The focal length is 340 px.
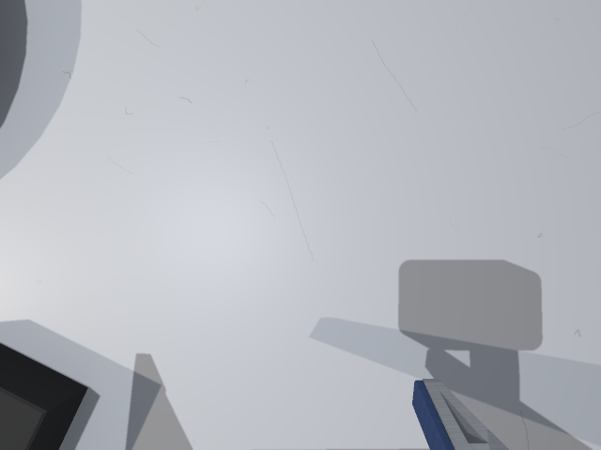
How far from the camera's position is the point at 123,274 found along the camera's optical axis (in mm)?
147

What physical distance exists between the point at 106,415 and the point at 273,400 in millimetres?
69

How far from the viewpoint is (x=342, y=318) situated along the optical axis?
0.141 metres

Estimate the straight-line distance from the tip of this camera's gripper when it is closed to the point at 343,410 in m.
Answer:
0.076

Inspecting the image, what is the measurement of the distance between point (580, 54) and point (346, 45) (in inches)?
3.96

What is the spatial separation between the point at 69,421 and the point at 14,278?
6.4 centimetres

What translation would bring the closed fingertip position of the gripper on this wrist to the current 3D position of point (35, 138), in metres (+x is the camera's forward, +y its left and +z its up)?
(0.070, 0.093, 0.081)

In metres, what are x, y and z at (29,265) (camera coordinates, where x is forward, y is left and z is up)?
(0.149, 0.117, -0.018)

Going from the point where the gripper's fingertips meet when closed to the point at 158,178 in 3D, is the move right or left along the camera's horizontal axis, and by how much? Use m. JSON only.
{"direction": "left", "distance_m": 0.036}

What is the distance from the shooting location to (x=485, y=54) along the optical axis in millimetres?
149

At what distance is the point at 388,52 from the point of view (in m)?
0.151

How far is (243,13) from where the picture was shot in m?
0.156

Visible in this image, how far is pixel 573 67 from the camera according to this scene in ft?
0.482

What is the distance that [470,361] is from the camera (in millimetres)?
137

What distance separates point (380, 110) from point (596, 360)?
0.133m

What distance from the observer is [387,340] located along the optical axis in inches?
5.49

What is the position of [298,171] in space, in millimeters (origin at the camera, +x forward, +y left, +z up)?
(148, 1, 23)

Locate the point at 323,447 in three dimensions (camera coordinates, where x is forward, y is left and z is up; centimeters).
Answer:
(13.7, -0.9, -8.9)

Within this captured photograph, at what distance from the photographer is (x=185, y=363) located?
14.2 centimetres

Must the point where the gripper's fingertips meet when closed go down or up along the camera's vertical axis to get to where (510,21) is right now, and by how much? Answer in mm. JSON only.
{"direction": "up", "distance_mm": 131}

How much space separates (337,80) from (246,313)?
0.108m

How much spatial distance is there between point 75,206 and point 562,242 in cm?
20.7
